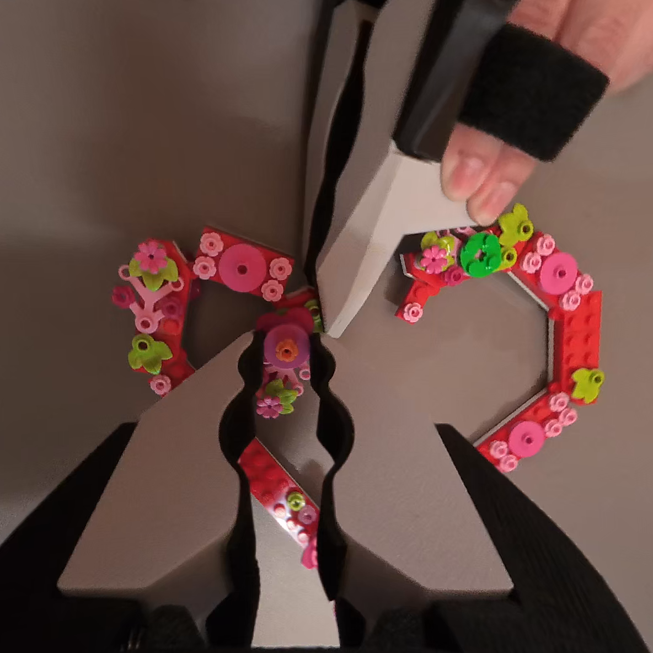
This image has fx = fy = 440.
**Compare the depth of the spot at (621,4) and the spot at (206,154). Which is farther?**
the spot at (206,154)

**Please verify whether the lens is less than 40 centimetres from the spot at (544,360). (yes/no)**
yes

**The spot at (206,154) to the spot at (648,359), how far (centimeters)? Round it. Don't use digits.**
twenty-one centimetres

**depth of the spot at (609,13)
(in centimeters) Round it. Don't use digits.**
twelve centimetres

**What distance separates the spot at (160,556) from the camera (centimeters)? Round it. Don't use digits.**
six centimetres

**Is the spot at (648,359) or is the spot at (311,207) the farther one from the camera?**
the spot at (648,359)

